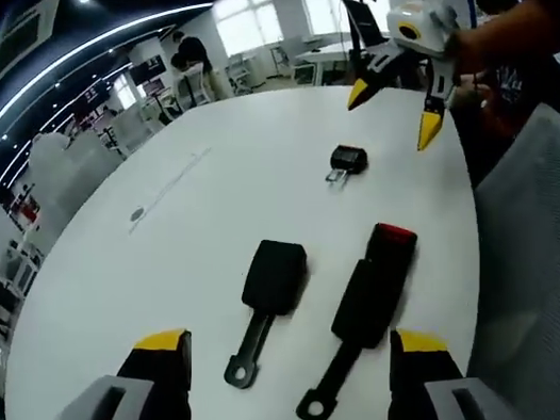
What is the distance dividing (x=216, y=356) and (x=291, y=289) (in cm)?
11.0

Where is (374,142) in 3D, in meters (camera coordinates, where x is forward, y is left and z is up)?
(0.375, -0.172, 0.126)

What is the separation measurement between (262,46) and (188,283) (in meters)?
4.50

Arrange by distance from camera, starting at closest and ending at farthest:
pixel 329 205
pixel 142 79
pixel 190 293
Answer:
pixel 190 293 → pixel 329 205 → pixel 142 79

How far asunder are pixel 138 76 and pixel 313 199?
140.96 inches

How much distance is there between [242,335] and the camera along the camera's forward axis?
0.673 feet

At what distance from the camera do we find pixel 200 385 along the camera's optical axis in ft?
0.56

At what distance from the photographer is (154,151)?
0.70 metres

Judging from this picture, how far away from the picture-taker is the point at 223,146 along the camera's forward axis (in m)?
0.53

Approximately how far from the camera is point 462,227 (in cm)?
21.2

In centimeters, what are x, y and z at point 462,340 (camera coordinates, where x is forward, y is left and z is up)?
(13.2, -17.2, -12.0)

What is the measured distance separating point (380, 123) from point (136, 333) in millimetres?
577

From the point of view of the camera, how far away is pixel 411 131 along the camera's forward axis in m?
0.37

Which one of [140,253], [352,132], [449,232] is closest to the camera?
[449,232]

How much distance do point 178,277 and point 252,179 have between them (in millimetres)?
203

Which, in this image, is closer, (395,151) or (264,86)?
(395,151)

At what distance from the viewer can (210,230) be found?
0.33 metres

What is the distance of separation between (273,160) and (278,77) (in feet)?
13.50

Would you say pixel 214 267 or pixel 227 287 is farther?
pixel 214 267

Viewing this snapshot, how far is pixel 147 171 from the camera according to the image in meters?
0.59

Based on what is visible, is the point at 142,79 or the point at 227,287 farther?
the point at 142,79

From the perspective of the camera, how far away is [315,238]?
0.27 metres

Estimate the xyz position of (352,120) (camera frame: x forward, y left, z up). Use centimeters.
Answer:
(45.1, -15.9, 19.8)
